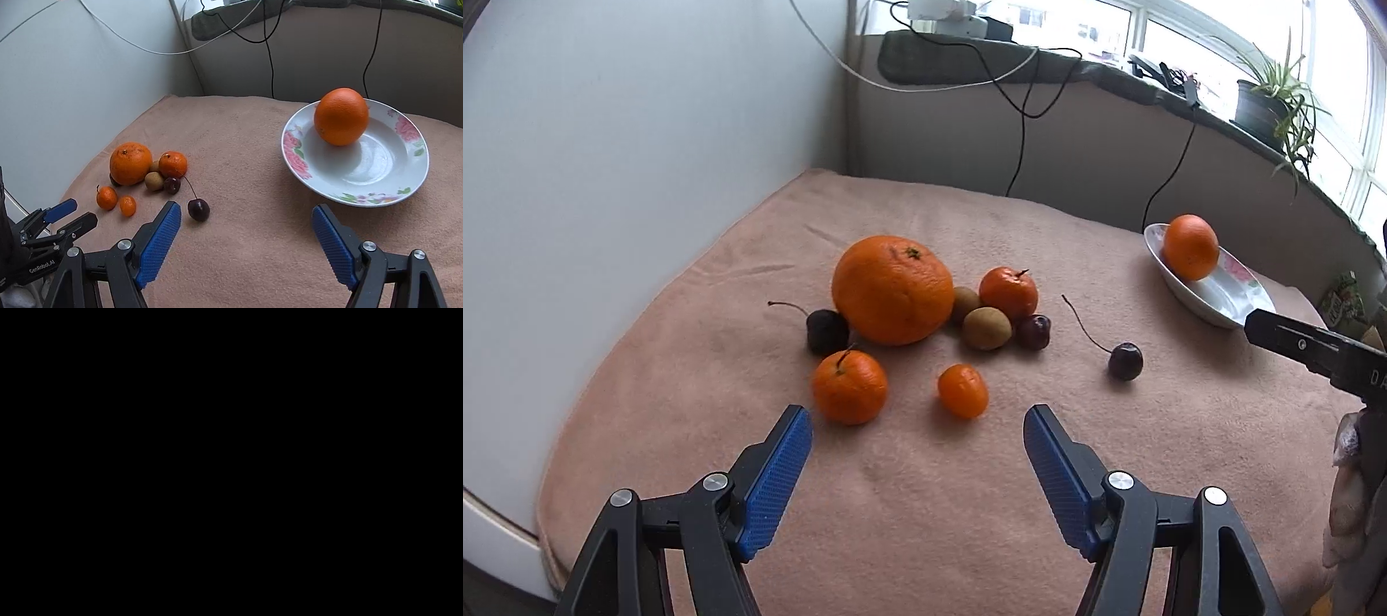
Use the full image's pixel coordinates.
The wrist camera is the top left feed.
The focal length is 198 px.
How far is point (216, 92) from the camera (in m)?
0.605
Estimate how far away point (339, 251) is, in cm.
7.2
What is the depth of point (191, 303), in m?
0.134
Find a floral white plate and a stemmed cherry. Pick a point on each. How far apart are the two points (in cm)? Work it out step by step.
Floral white plate: at (400, 172), depth ≈ 16.3 cm
Stemmed cherry: at (198, 209), depth ≈ 19.5 cm
Offset across the image ≈ 21.8 cm
Depth offset = 19.5 - 16.3 = 3.2 cm
Straight-line distance = sqrt(offset across the image^2 + depth offset^2) = sqrt(21.8^2 + 3.2^2) = 22.0 cm
